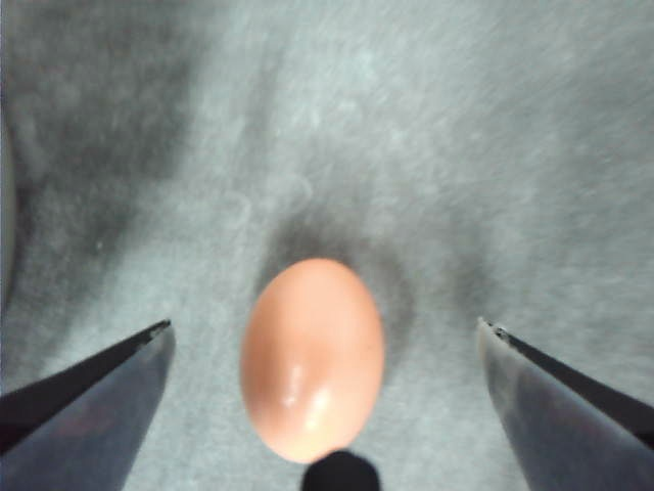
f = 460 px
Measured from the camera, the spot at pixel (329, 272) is 0.137 m away.
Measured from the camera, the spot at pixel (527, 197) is 0.162 m away.
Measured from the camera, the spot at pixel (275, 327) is 0.131 m away.
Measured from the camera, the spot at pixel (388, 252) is 0.164 m away.
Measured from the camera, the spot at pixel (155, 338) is 0.114 m away.
